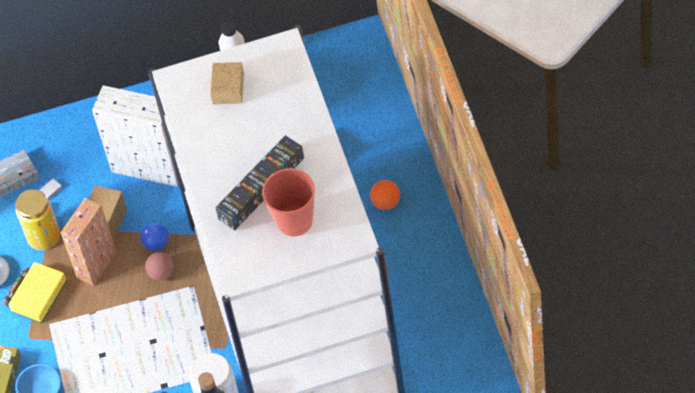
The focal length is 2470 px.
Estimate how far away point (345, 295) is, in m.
4.423
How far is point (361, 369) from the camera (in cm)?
464.5
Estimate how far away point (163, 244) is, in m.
4.973
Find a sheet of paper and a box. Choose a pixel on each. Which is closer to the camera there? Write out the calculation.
Sheet of paper: pixel (132, 345), depth ~ 489.0 cm
Box: pixel (255, 182), depth ~ 435.8 cm
Compare the depths: 435.8 < 489.0
Closer: box
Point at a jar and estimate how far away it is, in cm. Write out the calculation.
Position in the image: (37, 219)
Edge pixels: (21, 225), (53, 213)
Size in the image = sqrt((53 - 21)**2 + (225 - 213)**2) = 34 px
Real size ~ 6.8 cm
Distance = focal length * real size / size in the image = 2470 * 6.8 / 34 = 494.0 cm
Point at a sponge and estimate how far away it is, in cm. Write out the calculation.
Position in the image: (38, 292)
Edge pixels: (24, 316), (52, 269)
Size in the image = sqrt((52 - 24)**2 + (316 - 269)**2) = 55 px
Real size ~ 11.3 cm
Distance = focal length * real size / size in the image = 2470 * 11.3 / 55 = 507.5 cm
